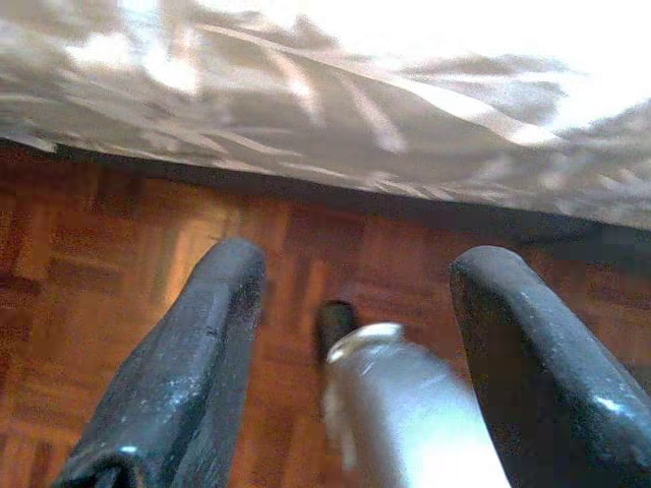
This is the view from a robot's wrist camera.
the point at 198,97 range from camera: 0.288 m
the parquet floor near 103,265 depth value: 0.661 m
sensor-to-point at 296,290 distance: 0.671 m
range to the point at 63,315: 0.656 m
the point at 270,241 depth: 0.672 m
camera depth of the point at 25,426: 0.646 m
